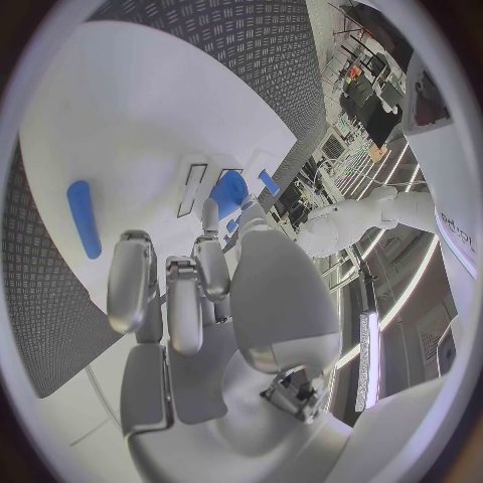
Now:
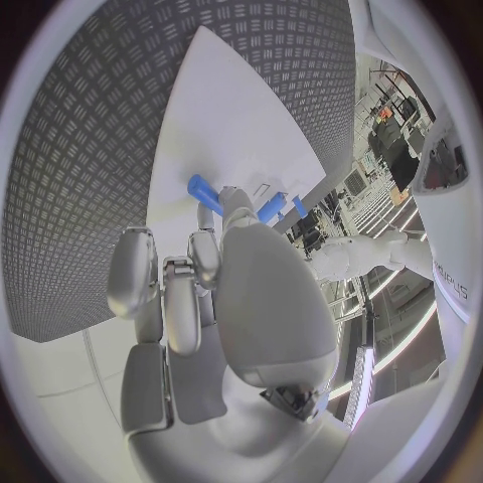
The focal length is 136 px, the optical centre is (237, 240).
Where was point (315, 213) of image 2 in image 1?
[297, 187]
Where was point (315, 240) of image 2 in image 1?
[301, 214]
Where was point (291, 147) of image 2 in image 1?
[228, 103]
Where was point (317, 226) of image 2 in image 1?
[300, 200]
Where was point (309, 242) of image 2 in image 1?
[295, 216]
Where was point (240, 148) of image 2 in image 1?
[135, 128]
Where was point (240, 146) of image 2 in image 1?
[134, 125]
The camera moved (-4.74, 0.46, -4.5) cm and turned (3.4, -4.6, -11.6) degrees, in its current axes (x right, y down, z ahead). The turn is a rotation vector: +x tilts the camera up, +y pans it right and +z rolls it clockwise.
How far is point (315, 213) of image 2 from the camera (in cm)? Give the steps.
Match in image 1: (297, 187)
Lens distortion: too large to triangulate
Estimated depth ≈ 186.1 cm
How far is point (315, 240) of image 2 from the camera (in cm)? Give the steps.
Match in image 1: (301, 214)
Lens distortion: too large to triangulate
Estimated depth ≈ 180.7 cm
